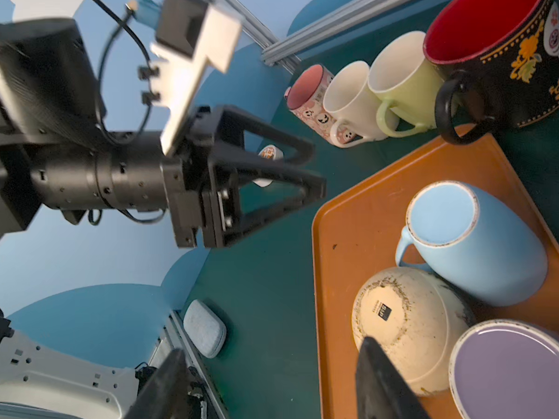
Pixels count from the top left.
Q1. Would the light blue mug at column 477, row 242 be left of centre in a horizontally flipped copy of this image?
A1. yes

Q2. If the photo were flipped upside down, which of the purple mug at column 526, row 391 or the speckled cream mug at column 405, row 319 would end up nearer the top edge?
A2. the purple mug

Q3. If the gripper must move toward the light blue mug at column 477, row 242, should it shift right or left in this view?
A3. right

Q4. To find the purple mug at column 526, row 391 in the image after spotting the speckled cream mug at column 405, row 319, should I look left or right?
A4. right

Q5. Counting the purple mug at column 526, row 391 and the speckled cream mug at column 405, row 319, how many lie further left in the image than the speckled cream mug at column 405, row 319: one or none?
A5. none

